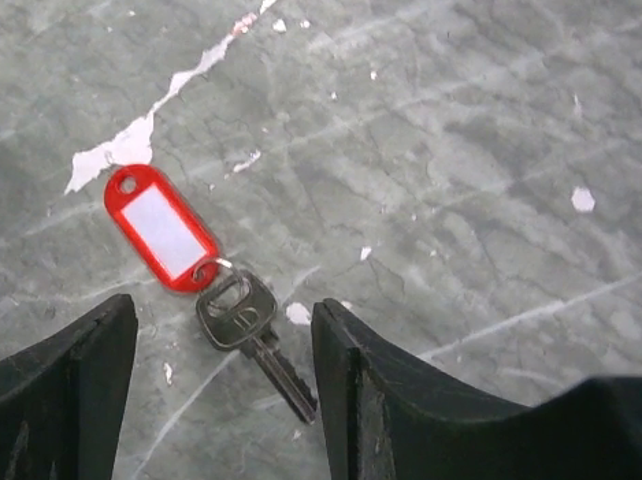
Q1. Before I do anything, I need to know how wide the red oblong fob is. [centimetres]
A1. 2.2 centimeters

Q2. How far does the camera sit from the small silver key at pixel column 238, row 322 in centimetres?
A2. 17.3 centimeters

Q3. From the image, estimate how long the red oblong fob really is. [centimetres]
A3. 4.9 centimeters

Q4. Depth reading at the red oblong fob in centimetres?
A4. 17.6 centimeters

